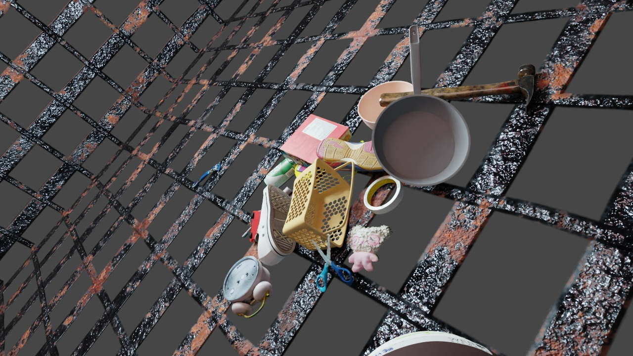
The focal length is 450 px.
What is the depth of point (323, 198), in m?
0.962
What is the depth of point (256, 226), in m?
1.219
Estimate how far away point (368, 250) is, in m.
0.919
